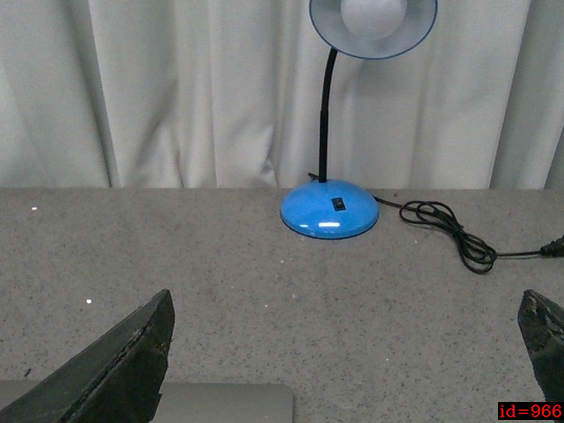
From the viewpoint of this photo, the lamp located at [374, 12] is 14.0 inches away.
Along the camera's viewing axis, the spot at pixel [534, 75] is 22.6 inches out.
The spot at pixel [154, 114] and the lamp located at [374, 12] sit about 15.2 inches from each other.
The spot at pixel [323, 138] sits 22.9 inches from the camera.
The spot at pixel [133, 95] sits 23.7 inches from the camera.
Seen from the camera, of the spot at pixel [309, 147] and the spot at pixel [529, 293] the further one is the spot at pixel [309, 147].
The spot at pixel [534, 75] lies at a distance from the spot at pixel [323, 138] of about 12.5 inches.
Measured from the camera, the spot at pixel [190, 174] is 26.8 inches away.
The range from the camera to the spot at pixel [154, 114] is 24.9 inches.
